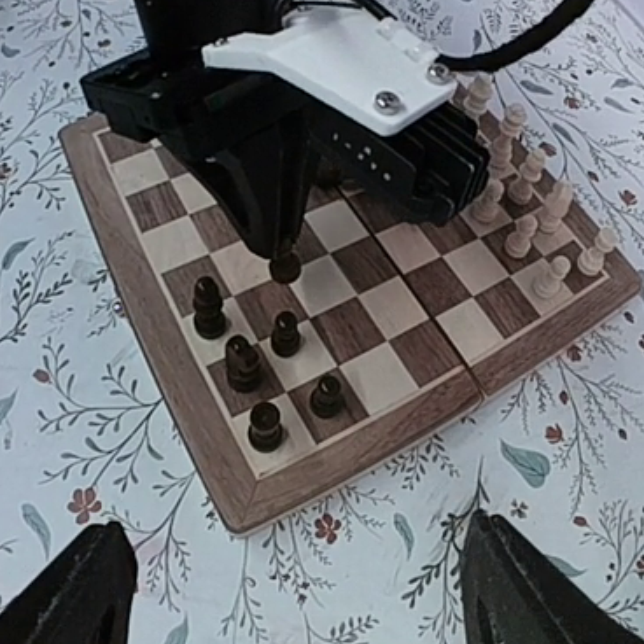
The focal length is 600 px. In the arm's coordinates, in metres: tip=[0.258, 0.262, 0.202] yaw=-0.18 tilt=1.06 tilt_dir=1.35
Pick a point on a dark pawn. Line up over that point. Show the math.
Dark pawn: at (286, 333)
Spot straight below the gripper: (269, 593)
Gap right in the picture ≈ 0.008 m
Gap up in the picture ≈ 0.118 m
Picture right, in the arm's axes = (cos(yaw), sin(yaw)) = (cos(-0.18), sin(-0.18)) = (0.984, -0.179)
Picture up, in the arm's axes = (-sin(yaw), cos(yaw)) = (0.179, 0.984)
Move = gap right × picture right + gap up × picture up = 0.008 × (0.984, -0.179) + 0.118 × (0.179, 0.984) = (0.029, 0.115) m
New position = tip + move = (0.258, 0.262) + (0.029, 0.115) = (0.287, 0.377) m
Distance to move = √(0.029² + 0.115²) = 0.119 m
Already lined up (within 0.02 m)? 0.119 ≥ 0.02, so no
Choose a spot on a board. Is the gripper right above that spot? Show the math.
Board: at (426, 319)
Spot straight below the gripper: (269, 593)
Gap right in the picture ≈ 0.085 m
Gap up in the picture ≈ 0.137 m
Picture right, in the arm's axes = (cos(yaw), sin(yaw)) = (cos(-0.18), sin(-0.18)) = (0.984, -0.179)
Picture up, in the arm's axes = (-sin(yaw), cos(yaw)) = (0.179, 0.984)
Move = gap right × picture right + gap up × picture up = 0.085 × (0.984, -0.179) + 0.137 × (0.179, 0.984) = (0.108, 0.120) m
New position = tip + move = (0.258, 0.262) + (0.108, 0.120) = (0.366, 0.382) m
Distance to move = √(0.108² + 0.120²) = 0.161 m
Lined up (within 0.02 m)? 0.161 ≥ 0.02, so no
